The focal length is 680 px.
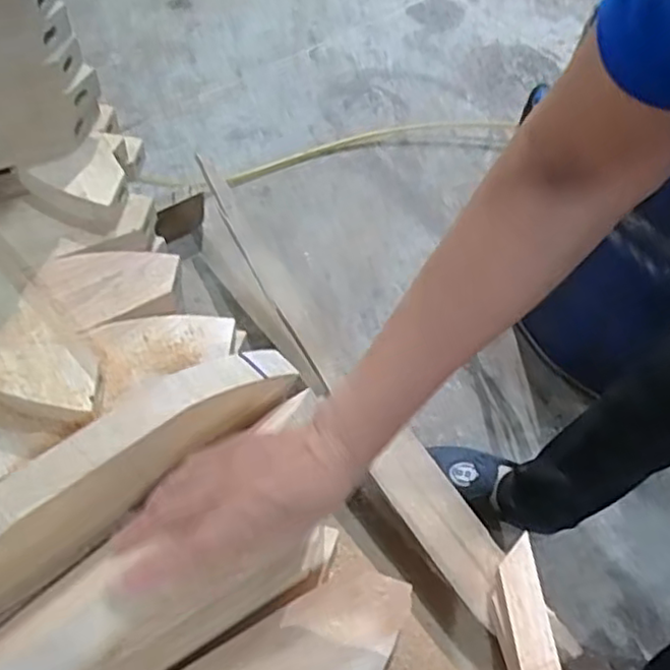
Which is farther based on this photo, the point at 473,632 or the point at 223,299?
the point at 223,299

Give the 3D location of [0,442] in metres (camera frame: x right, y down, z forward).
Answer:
(-0.265, 0.086, 0.532)

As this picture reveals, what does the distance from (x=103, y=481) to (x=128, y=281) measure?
245mm

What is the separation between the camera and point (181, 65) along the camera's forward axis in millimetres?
1453

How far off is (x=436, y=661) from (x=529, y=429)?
14.68 inches

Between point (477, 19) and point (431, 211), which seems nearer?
point (431, 211)

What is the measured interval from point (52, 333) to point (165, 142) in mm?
807

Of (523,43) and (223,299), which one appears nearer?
(223,299)

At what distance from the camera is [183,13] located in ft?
5.000

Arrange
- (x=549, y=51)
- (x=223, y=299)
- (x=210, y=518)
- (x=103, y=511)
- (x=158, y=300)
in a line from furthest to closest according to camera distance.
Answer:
(x=549, y=51)
(x=223, y=299)
(x=158, y=300)
(x=103, y=511)
(x=210, y=518)

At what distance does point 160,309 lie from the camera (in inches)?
25.00

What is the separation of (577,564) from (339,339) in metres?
0.459

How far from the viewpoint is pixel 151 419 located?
0.456 m

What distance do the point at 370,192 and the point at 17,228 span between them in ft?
2.470

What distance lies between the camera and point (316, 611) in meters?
0.481

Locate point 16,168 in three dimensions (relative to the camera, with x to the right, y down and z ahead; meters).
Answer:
(-0.313, -0.163, 0.674)

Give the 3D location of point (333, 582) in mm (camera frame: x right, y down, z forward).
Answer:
(-1, 184, 497)

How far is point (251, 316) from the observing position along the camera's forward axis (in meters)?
1.096

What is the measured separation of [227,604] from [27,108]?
0.479m

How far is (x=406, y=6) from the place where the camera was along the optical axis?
166.3 centimetres

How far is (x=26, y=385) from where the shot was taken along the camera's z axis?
52.8 cm

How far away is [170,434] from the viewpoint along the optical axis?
0.471 m

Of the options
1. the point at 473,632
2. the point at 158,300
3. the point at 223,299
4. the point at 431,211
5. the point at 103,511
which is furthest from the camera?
the point at 431,211
